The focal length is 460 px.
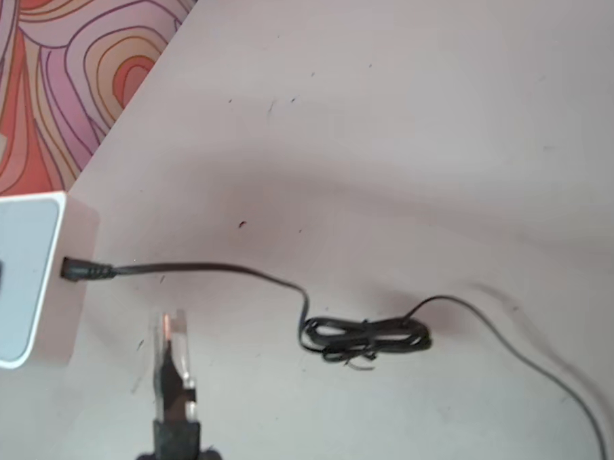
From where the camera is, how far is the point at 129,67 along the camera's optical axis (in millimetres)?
720

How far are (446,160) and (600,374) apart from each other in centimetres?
15.2

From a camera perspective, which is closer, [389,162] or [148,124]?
[389,162]

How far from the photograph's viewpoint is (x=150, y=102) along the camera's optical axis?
63.2cm

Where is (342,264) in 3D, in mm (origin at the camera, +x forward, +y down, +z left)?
(352, 23, -21)

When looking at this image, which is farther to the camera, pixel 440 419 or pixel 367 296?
pixel 367 296

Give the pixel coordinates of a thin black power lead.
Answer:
(182, 267)

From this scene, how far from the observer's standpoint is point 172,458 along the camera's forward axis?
8.5 centimetres

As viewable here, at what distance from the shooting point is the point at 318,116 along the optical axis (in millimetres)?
446

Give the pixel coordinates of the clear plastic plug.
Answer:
[172, 353]

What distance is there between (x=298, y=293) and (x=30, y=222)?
21.8 cm

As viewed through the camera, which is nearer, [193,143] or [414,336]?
[414,336]

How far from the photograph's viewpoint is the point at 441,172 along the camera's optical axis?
357 mm

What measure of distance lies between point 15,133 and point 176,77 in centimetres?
26.0

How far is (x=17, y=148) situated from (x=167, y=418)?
68.2 centimetres

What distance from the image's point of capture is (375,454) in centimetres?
27.9

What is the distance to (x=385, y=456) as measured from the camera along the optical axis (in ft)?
0.907

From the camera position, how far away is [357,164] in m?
0.395

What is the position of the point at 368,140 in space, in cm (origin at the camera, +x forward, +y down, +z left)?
(40.2, -6.9, -4.4)
